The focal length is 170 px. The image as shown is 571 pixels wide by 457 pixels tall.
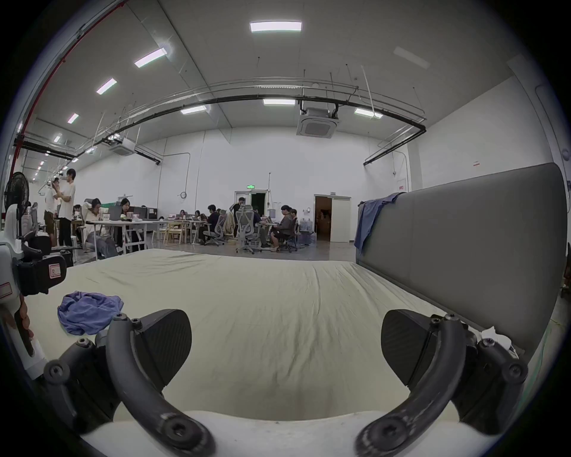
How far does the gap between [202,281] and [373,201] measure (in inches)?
46.86

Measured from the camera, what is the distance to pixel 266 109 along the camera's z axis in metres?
5.676

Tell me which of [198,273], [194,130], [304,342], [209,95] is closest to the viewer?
[304,342]

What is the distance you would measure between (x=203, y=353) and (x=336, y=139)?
8491 mm

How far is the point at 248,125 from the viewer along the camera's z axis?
686.9cm

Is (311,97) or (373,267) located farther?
(311,97)

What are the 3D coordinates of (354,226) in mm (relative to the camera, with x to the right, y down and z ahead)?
(3125, -108, 7269)

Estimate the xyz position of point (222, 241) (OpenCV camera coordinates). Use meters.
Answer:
(-2.037, 0.406, 5.261)

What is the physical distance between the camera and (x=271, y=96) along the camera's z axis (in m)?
3.212

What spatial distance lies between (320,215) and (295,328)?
7.173 meters

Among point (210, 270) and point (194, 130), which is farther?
point (194, 130)

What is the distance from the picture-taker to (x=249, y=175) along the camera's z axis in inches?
280.37

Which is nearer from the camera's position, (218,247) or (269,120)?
(218,247)

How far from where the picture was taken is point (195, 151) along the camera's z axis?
6.993 m

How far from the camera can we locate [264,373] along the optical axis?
0.270 m

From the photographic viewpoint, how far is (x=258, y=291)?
28.56 inches

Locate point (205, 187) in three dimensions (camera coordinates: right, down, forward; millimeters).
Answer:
(-3710, -1895, 7107)

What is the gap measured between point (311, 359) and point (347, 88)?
594.4 cm

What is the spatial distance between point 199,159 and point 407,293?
8.746 m

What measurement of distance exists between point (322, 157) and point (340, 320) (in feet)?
25.043

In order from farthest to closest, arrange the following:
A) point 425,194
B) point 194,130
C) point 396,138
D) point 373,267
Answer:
point 194,130 > point 396,138 > point 373,267 > point 425,194

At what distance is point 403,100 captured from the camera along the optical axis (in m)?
3.481

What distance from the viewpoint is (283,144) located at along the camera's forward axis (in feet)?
23.146
